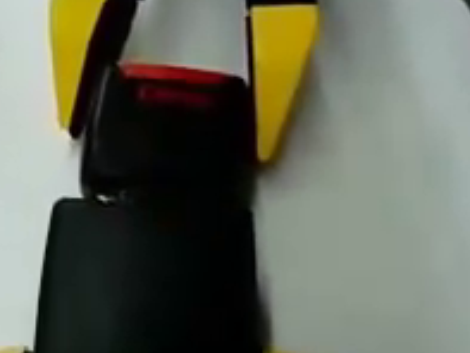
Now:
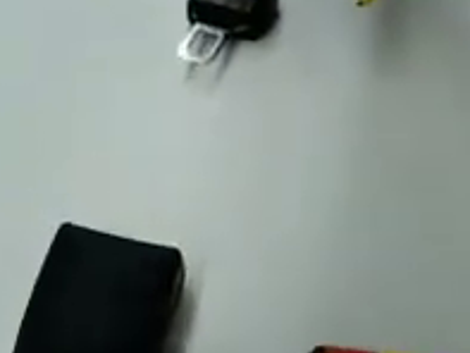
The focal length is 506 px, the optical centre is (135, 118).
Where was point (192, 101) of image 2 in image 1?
out of view
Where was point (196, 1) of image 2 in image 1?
out of view
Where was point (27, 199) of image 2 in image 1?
out of view
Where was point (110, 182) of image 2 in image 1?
out of view
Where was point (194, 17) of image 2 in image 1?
out of view
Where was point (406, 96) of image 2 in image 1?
out of view
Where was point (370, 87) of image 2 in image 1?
out of view
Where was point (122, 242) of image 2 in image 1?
out of view
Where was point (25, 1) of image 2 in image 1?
out of view
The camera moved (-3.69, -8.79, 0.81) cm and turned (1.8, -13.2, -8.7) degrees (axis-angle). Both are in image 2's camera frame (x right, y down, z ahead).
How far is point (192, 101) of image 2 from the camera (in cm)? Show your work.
Same point in image 1: out of view, so can't triangulate
Depth by eye ≈ 26.6 cm
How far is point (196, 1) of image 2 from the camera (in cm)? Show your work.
Same point in image 1: out of view, so can't triangulate
Depth by eye ≈ 29.3 cm
